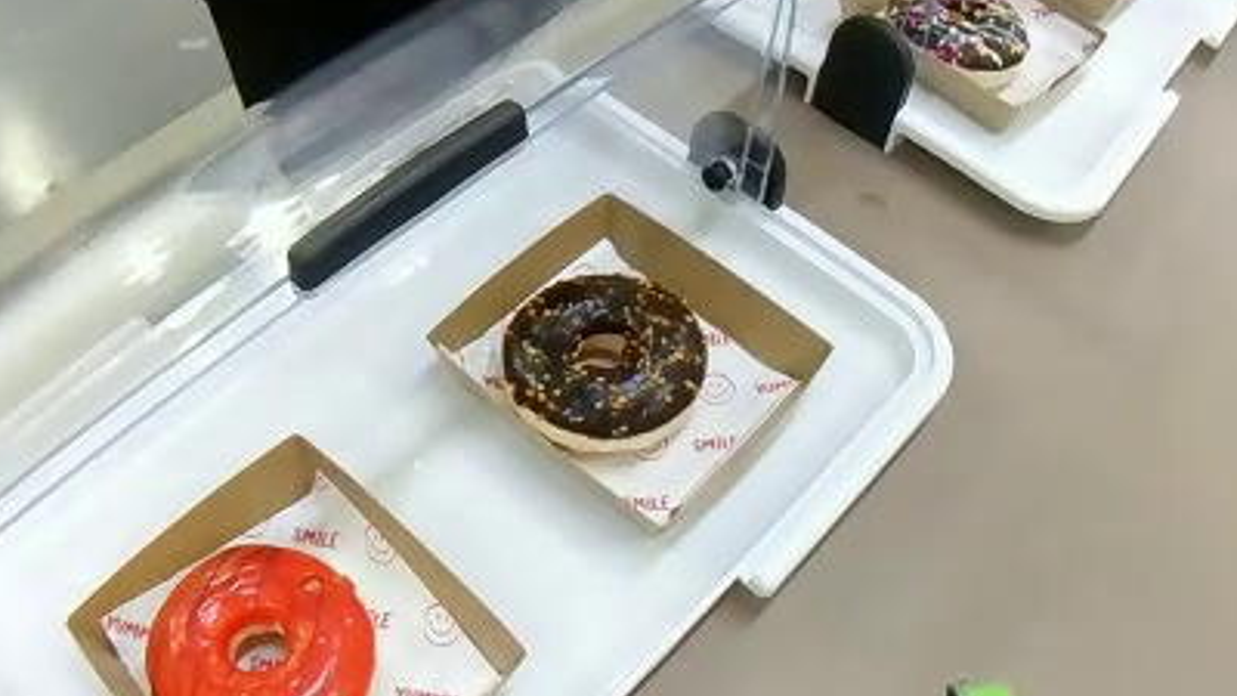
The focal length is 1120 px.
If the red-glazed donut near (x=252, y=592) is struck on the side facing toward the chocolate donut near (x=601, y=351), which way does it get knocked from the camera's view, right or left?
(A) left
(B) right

A

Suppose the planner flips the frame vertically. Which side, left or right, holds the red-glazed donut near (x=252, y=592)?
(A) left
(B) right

A

